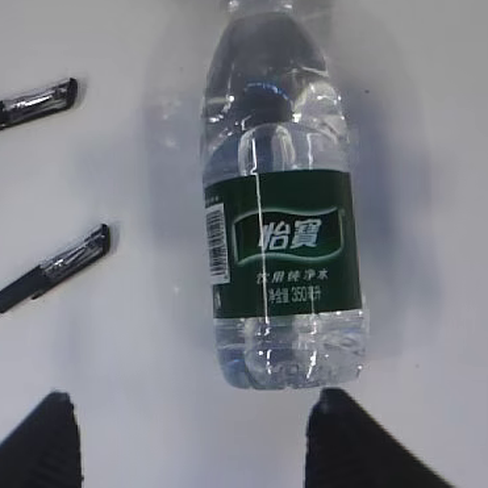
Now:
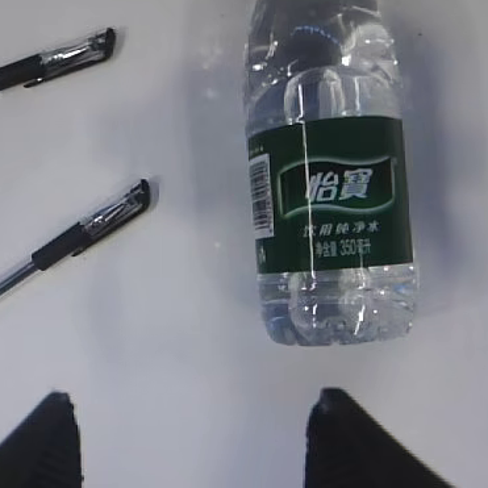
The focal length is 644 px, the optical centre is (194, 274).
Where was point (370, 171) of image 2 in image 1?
[319, 222]
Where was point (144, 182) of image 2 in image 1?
[104, 226]
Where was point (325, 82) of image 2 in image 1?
[277, 136]
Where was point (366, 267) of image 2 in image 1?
[317, 313]
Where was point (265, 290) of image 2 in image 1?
[221, 334]
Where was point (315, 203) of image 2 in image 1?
[268, 251]
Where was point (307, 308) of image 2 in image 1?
[261, 352]
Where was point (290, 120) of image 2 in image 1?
[244, 171]
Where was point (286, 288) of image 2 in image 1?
[241, 333]
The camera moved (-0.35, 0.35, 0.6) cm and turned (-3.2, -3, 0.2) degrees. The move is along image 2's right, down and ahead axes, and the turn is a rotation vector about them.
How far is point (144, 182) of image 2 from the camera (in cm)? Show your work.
Match in image 1: (104, 226)
Lens distortion: small
Corrected for the turn = (104, 226) rotated by (3.2, 3, -0.2) degrees = (138, 190)
Disparity in y = 190 - 182 = 8 px, too small to triangulate
Depth by eye ≈ 30.0 cm
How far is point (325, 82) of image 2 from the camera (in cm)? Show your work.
Match in image 1: (277, 136)
Lens distortion: small
Corrected for the turn = (277, 136) rotated by (3.2, 3, -0.2) degrees = (312, 96)
Disparity in y = 96 - 82 = 14 px
Pixels from centre = 96 - 274 = -178 px
Depth = (focal length * move down - pixels from centre * move ahead) / disparity = (644 * 0.35 - (-178) * 0.6) / 14 = (225.4 - (-106.8)) / 14 = 332.2 / 14 = 23.7 cm
